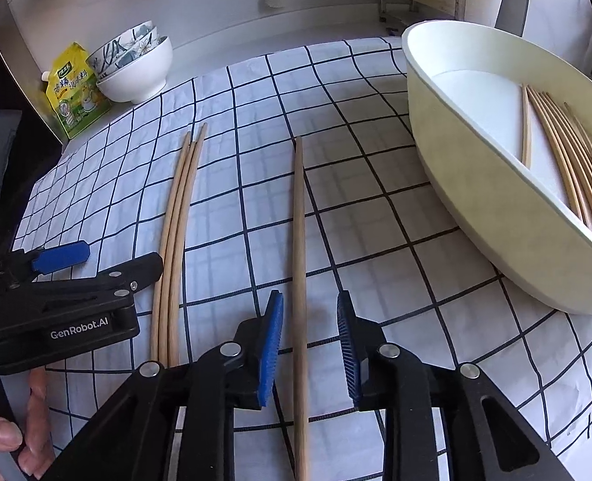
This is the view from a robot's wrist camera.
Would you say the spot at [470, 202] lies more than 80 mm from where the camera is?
yes
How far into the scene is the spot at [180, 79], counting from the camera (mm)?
around 343 mm
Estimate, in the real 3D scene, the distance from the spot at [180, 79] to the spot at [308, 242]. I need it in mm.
around 377 mm
